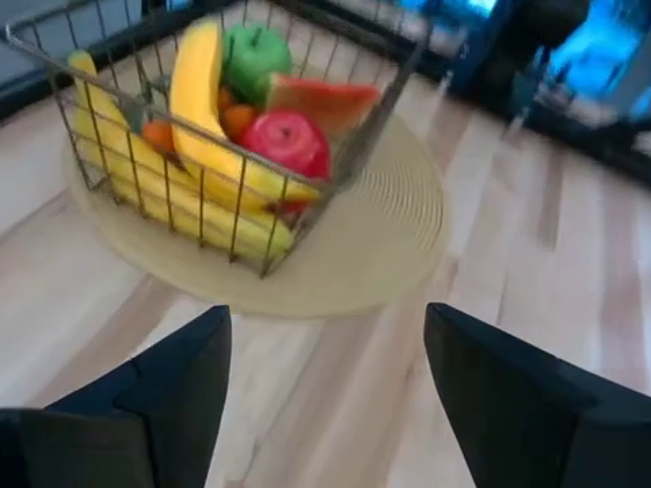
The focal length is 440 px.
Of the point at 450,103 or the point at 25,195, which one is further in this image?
the point at 450,103

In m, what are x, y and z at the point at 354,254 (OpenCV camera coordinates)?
(0.024, 0.009, 0.380)

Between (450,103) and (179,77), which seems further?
(450,103)

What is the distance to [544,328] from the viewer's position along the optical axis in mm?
395

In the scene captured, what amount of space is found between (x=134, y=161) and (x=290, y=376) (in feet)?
0.59

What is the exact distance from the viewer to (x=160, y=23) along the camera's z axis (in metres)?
0.51

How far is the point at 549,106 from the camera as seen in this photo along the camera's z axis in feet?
2.07

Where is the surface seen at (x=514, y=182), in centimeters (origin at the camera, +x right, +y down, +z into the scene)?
(21.9, -7.2, 53.1)

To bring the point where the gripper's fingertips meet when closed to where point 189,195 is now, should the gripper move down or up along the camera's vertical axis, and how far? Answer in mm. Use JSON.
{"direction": "up", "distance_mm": 55}

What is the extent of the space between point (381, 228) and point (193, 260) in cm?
17.5

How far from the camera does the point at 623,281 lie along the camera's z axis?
471 millimetres

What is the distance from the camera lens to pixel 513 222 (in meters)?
0.48

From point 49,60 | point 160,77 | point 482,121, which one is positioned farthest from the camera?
point 482,121

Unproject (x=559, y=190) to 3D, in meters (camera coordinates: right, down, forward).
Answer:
(0.277, -0.064, 0.546)

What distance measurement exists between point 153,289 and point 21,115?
21.8 centimetres

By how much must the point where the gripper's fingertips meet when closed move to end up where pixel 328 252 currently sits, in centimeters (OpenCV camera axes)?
(0.1, -1.3, 26.3)

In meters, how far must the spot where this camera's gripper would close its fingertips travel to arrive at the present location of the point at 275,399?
0.19

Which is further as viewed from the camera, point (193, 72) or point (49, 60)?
point (193, 72)

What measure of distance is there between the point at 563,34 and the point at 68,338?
0.61m

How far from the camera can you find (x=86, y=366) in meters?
0.26

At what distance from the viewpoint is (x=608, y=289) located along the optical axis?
45.5cm

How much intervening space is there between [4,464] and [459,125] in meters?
0.60

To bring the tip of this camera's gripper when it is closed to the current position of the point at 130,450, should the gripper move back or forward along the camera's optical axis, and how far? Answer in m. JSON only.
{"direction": "back", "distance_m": 0.058}

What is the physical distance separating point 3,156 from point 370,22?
53.0 cm

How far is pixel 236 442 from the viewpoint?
257 millimetres

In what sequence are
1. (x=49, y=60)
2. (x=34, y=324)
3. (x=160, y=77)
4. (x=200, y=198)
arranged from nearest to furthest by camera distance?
(x=49, y=60), (x=34, y=324), (x=200, y=198), (x=160, y=77)

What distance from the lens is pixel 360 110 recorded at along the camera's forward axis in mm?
424
